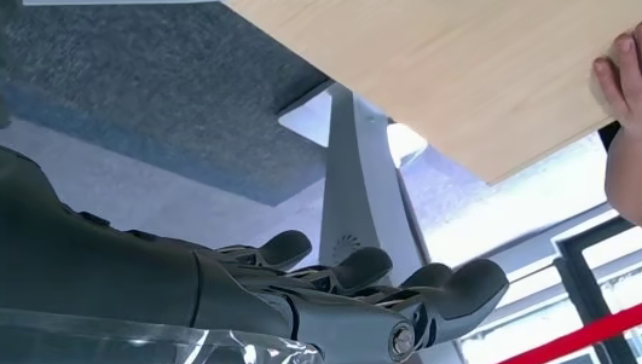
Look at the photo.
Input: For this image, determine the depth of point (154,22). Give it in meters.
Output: 1.24 m
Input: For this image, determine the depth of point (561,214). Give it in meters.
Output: 3.08 m
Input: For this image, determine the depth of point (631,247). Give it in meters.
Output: 3.33 m
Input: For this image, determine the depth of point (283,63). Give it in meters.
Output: 1.44 m
